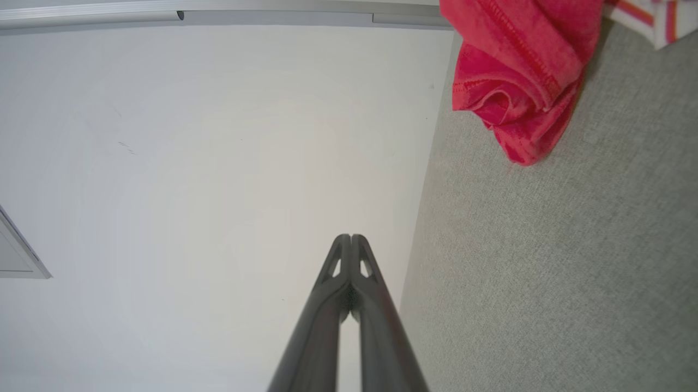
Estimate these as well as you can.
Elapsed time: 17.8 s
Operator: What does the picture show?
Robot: A dark gripper points towards a grey surface with a crumpled red cloth and part of a striped cloth on it, beside a plain white area.
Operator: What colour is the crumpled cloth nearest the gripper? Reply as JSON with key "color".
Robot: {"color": "red"}
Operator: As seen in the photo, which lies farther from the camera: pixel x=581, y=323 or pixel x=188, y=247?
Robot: Pixel x=188, y=247
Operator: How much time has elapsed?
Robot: 17.8 s
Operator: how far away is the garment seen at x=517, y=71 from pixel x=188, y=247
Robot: About 796 mm
